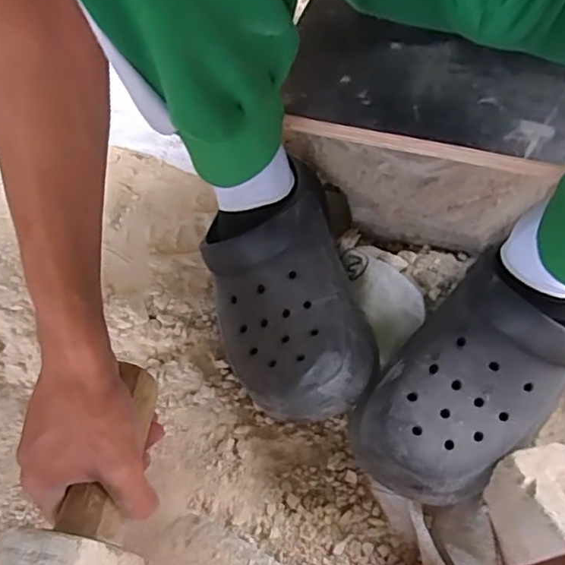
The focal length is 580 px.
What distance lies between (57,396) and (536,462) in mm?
319

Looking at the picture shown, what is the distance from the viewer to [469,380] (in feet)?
1.384

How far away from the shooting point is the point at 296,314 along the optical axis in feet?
1.515

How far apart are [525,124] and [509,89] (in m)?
0.039

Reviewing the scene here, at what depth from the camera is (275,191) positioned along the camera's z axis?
47.6cm

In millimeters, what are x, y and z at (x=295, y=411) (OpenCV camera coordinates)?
(9, 101, 439)

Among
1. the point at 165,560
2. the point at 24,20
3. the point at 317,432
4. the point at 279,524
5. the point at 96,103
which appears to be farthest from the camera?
the point at 317,432

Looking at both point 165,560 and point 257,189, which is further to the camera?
point 257,189

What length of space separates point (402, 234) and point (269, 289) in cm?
15.4

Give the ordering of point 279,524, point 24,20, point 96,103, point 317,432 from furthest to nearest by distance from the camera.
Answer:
point 317,432 > point 279,524 > point 96,103 > point 24,20

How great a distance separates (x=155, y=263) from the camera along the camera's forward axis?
547 mm

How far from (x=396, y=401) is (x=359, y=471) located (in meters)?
0.090

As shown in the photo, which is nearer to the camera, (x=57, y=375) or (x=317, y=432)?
(x=57, y=375)

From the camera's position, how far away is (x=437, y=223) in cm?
53.0

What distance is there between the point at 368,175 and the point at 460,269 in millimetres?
119

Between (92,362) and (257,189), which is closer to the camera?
(92,362)

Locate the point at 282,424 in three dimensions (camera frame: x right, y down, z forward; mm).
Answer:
(0, 124, 491)

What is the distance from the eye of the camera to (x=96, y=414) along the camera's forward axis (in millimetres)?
315

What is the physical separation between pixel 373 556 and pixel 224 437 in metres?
0.151

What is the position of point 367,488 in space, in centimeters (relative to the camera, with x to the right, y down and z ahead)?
(6.9, 16.9, 46.1)

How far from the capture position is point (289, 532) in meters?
0.442

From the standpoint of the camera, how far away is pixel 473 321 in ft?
1.414

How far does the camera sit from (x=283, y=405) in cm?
43.8
